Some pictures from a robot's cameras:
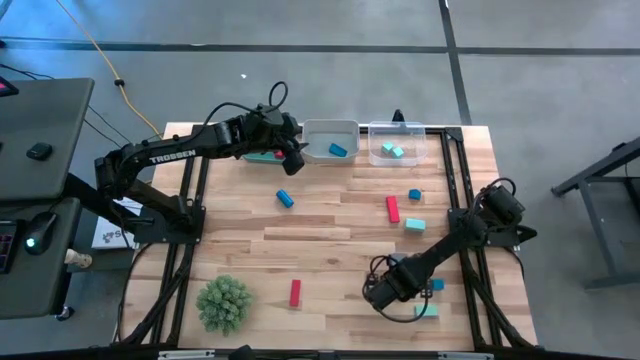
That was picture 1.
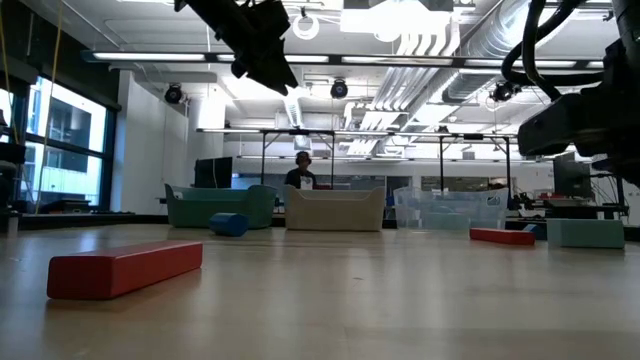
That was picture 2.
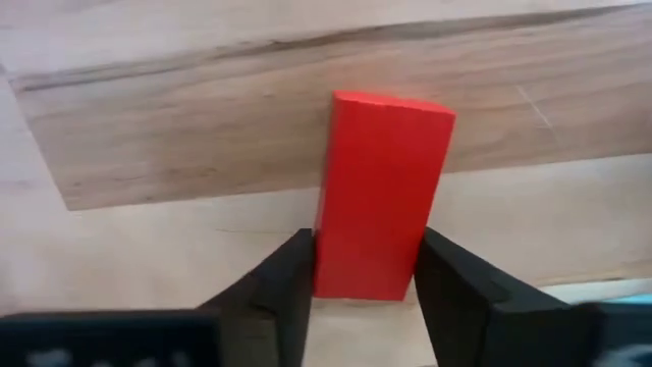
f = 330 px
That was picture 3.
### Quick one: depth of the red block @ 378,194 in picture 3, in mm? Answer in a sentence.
By my estimate, the red block @ 378,194 in picture 3 is 89 millimetres from the camera.

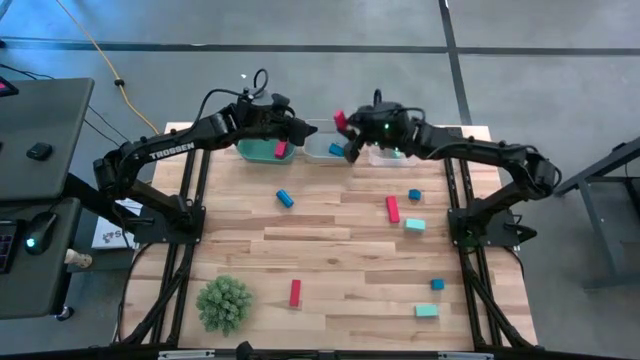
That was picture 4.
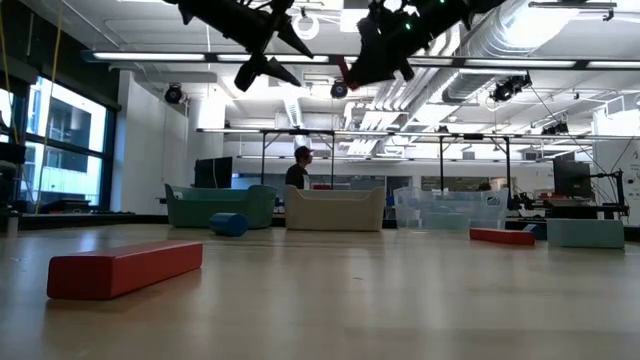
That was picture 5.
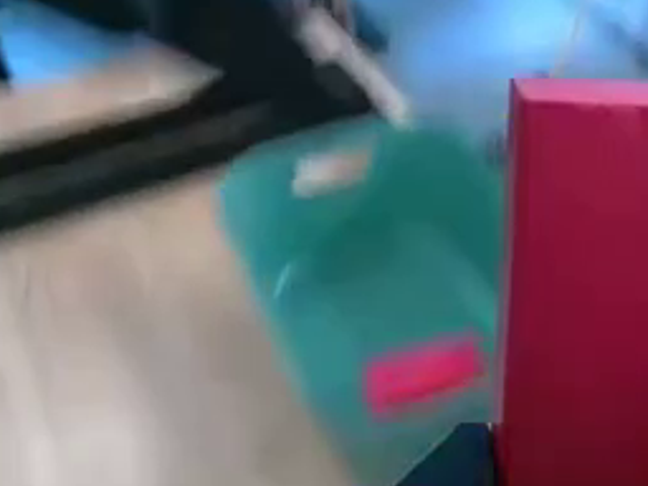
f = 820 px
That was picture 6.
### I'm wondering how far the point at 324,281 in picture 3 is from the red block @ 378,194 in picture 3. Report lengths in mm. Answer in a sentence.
The direct distance between the red block @ 378,194 in picture 3 and the point at 324,281 in picture 3 works out to 31 millimetres.

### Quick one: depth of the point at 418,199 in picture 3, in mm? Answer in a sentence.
The depth of the point at 418,199 in picture 3 is 90 millimetres.

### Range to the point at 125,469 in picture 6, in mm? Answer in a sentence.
By my estimate, the point at 125,469 in picture 6 is 433 millimetres from the camera.

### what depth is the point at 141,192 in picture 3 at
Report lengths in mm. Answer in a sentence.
The camera is separated from the point at 141,192 in picture 3 by 100 millimetres.

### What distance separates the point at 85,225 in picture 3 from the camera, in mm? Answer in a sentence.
In camera coordinates, the point at 85,225 in picture 3 has a depth of 103 millimetres.

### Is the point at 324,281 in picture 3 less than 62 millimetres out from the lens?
Nope

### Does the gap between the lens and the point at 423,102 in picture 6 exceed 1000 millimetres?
Yep

